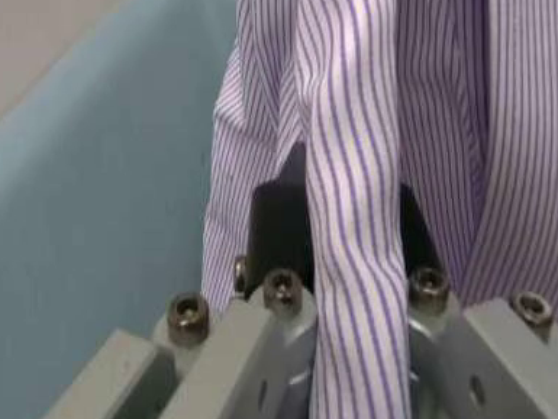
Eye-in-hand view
the spot at (293,183) z distance from camera - 12.5 cm
depth reading for the spot at (51,338) - 61.6 cm
the spot at (2,55) distance to camera - 62.5 cm
the spot at (68,334) vs the spot at (194,141) farther - the spot at (194,141)
depth at the spot at (41,64) - 67.9 cm
d(the spot at (51,338), the spot at (60,245)) - 9.2 cm
